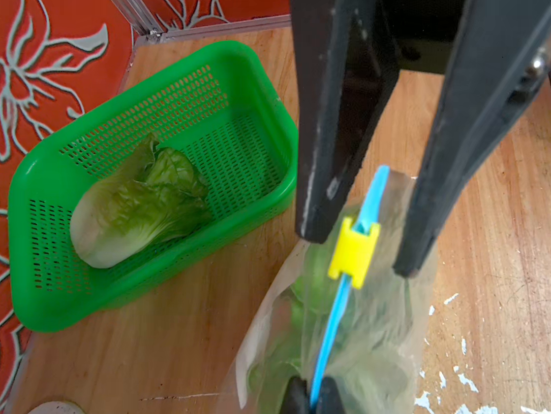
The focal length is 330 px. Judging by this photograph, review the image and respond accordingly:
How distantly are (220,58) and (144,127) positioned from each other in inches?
5.96

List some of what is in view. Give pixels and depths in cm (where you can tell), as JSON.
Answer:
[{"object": "yellow slider", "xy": [352, 248]}, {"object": "green basket", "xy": [243, 143], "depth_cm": 51.7}]

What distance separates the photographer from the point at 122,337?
0.469 m

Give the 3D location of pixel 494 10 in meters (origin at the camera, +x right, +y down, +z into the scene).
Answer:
(0.044, -0.037, 0.061)

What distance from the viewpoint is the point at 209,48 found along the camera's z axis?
0.481 m

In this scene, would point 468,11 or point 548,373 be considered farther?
point 548,373

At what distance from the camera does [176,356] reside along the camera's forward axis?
43.4cm

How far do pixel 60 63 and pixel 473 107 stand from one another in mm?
682

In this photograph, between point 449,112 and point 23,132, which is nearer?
point 449,112

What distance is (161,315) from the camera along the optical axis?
462 mm

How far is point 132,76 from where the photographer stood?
675 mm

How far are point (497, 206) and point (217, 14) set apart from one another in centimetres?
63.5

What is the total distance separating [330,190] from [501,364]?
0.346 meters

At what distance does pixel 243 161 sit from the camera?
1.655 ft

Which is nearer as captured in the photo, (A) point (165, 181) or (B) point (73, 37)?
(A) point (165, 181)

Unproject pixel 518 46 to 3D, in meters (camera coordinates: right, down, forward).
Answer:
(0.048, -0.030, 0.060)

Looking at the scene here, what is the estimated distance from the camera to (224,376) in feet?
1.324

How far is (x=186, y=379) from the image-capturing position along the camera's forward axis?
1.375 feet
